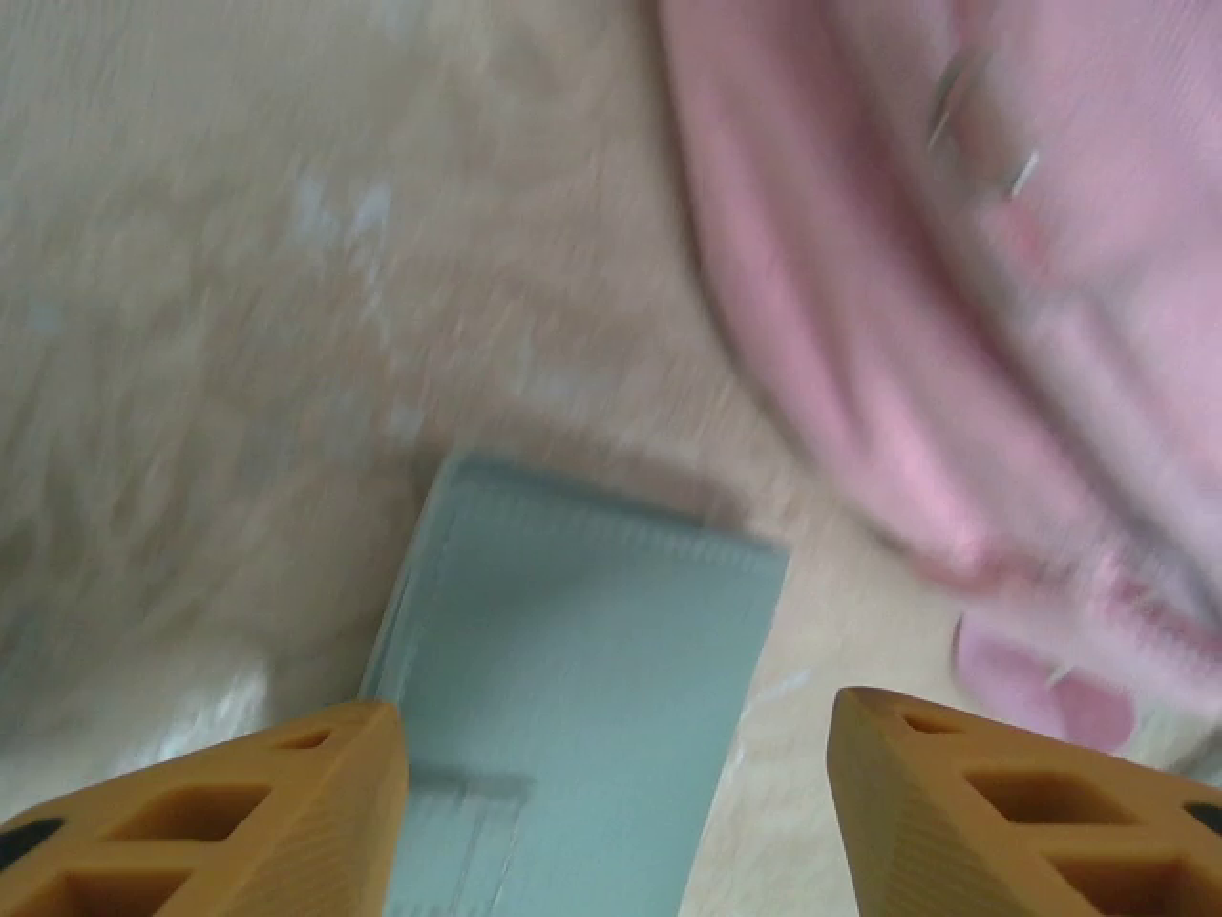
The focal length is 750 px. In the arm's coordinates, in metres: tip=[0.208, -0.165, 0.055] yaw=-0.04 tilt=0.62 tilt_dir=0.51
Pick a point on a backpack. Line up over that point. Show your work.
Backpack: at (957, 199)
Going straight down, the gripper lands at: (550, 678)
Gap right in the image ≈ 0.060 m
Gap up in the image ≈ 0.069 m
Image right, in the arm's axes = (cos(yaw), sin(yaw)) = (cos(-0.04), sin(-0.04)) = (0.999, -0.040)
Image up, in the arm's axes = (-sin(yaw), cos(yaw)) = (0.040, 0.999)
Move = gap right · image right + gap up · image up = 0.060 · (0.999, -0.040) + 0.069 · (0.040, 0.999) = (0.063, 0.067) m
Target = tip + move = (0.208, -0.165) + (0.063, 0.067) = (0.271, -0.098) m
Distance to move = √(0.063² + 0.067²) = 0.092 m
Already lined up (within 0.02 m)? 0.092 ≥ 0.02, so no
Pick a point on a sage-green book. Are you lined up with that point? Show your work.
Sage-green book: at (569, 640)
Going straight down, the gripper lands at: (550, 678)
Gap right in the image ≈ 0.004 m
Gap up in the image ≈ 0.005 m
Image right, in the arm's axes = (cos(yaw), sin(yaw)) = (cos(-0.04), sin(-0.04)) = (0.999, -0.040)
Image up, in the arm's axes = (-sin(yaw), cos(yaw)) = (0.040, 0.999)
Move = gap right · image right + gap up · image up = 0.004 · (0.999, -0.040) + 0.005 · (0.040, 0.999) = (0.004, 0.005) m
Target = tip + move = (0.208, -0.165) + (0.004, 0.005) = (0.212, -0.160) m
Distance to move = √(0.004² + 0.005²) = 0.006 m
Lined up (within 0.02 m)? 0.006 < 0.02, so yes
